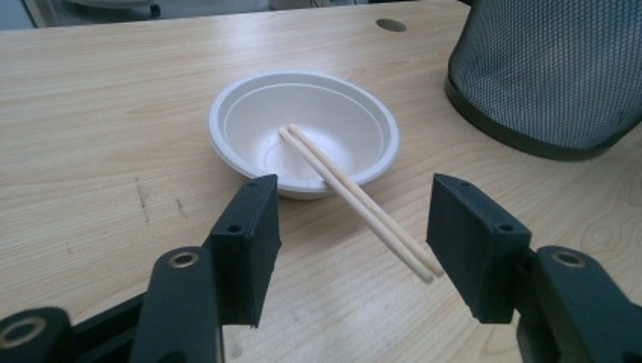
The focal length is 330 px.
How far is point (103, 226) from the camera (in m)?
0.20
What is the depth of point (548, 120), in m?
0.29
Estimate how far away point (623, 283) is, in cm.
22.5
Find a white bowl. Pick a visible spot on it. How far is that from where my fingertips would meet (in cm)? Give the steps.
Where the fingertips would meet: pixel (349, 203), depth ≈ 11.4 cm
White bowl: pixel (250, 123), depth ≈ 24.7 cm
Forward = object depth - fingertip depth = 24.7 - 11.4 = 13.3 cm
Right of the fingertips ≈ -6.3 cm
Down from the fingertips ≈ -5.1 cm
Distance = sqrt(forward^2 + right^2 + down^2) = sqrt(13.3^2 + (-6.3)^2 + (-5.1)^2) = 15.6 cm
